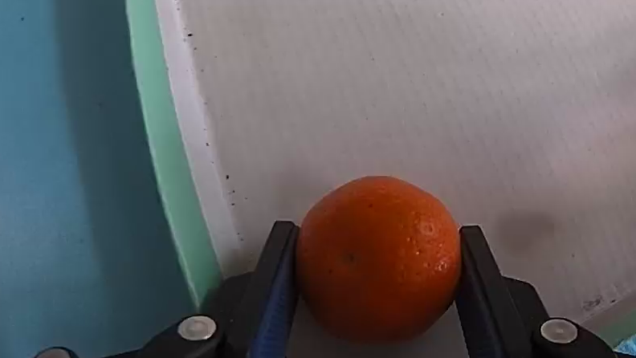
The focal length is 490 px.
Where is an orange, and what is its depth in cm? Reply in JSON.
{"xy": [377, 254], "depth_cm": 10.0}
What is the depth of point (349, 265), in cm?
10.0
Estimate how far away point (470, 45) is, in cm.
15.3
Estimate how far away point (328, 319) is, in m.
0.103
